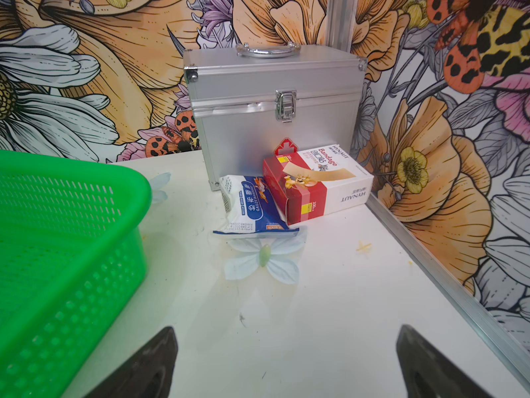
Under 71 centimeters from my fingertips to the green basket at pixel (50, 228)?
A) Yes
B) No
A) Yes
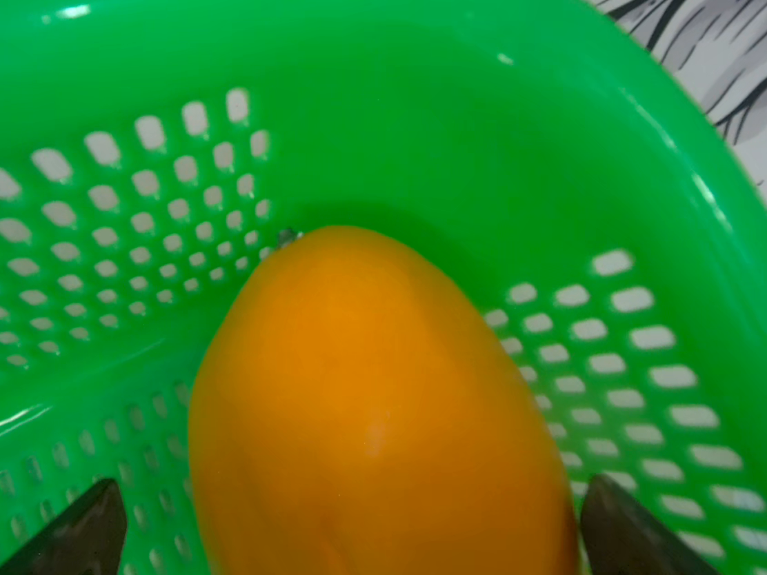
Under 1.4 centimeters from my fingertips to the larger orange fruit at pixel (330, 416)?
A) Yes
B) No
B) No
